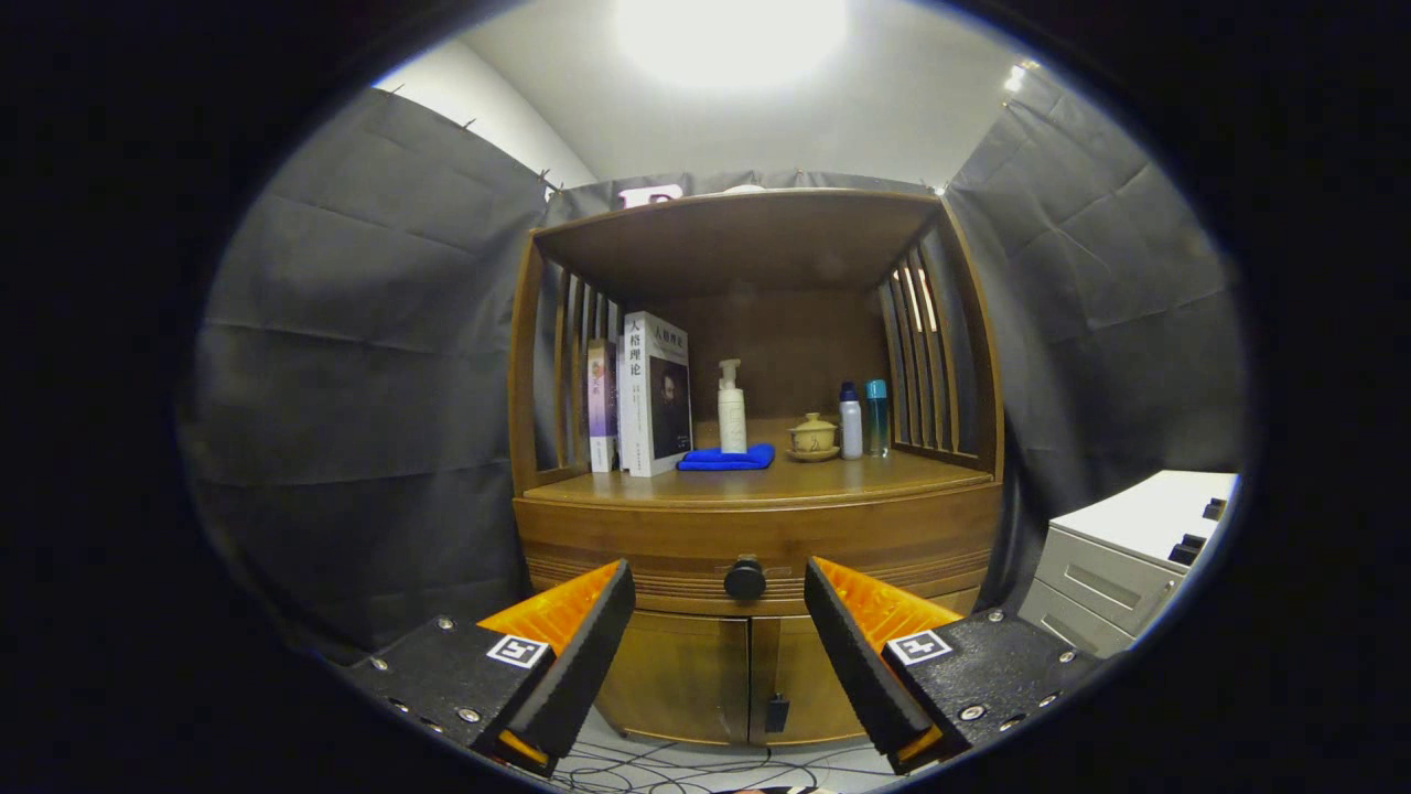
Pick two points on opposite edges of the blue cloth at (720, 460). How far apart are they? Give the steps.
Actual size ≈ 15.2 cm
Edge pixels: (678, 464), (774, 455)
Size in pixels = √((774 - 678)² + (464 - 455)²) = 96 px
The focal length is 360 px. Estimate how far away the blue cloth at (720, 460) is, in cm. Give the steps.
Depth = focal length × actual size / size in pixels = 360 × 15.2 / 96 = 57.0 cm
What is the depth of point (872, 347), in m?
0.674
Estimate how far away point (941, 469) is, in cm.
39.2
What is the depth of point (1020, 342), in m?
0.861
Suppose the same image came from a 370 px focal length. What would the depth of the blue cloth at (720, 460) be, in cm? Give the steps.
Depth = focal length × actual size / size in pixels = 370 × 15.2 / 96 = 58.6 cm
